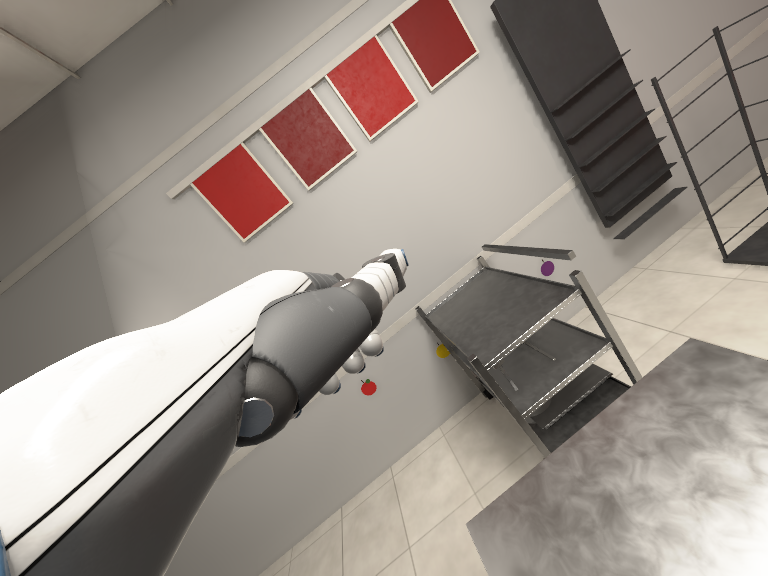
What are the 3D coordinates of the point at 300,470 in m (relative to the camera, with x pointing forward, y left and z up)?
(2.117, 0.624, -1.364)

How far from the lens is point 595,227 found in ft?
7.032

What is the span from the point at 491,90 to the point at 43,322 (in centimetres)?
308.6

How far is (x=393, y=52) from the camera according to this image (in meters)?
1.704

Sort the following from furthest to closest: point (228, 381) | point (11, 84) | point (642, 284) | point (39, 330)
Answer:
1. point (642, 284)
2. point (39, 330)
3. point (11, 84)
4. point (228, 381)

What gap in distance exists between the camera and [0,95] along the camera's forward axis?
1.348 m

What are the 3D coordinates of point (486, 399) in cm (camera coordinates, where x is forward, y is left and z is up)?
(216.0, -78.1, -85.0)

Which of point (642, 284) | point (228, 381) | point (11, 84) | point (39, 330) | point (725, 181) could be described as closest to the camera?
point (228, 381)

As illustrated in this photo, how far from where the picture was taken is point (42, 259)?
1605 mm

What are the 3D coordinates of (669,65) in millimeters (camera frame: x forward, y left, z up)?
(2002, -2018, 1572)

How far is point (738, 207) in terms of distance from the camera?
207.2 cm

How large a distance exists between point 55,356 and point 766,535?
9.465 ft

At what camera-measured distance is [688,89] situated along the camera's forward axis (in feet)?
6.738

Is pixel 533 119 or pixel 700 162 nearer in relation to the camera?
pixel 533 119

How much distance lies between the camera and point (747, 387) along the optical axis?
0.608 m

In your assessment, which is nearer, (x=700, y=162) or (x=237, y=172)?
(x=237, y=172)

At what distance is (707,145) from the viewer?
217.0 centimetres

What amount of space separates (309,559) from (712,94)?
14.786 feet

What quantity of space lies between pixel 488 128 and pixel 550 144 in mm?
476

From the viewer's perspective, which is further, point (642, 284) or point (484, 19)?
point (642, 284)

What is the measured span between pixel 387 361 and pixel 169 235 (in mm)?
1603

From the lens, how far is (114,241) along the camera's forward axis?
5.413 ft

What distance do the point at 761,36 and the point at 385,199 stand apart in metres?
3.040
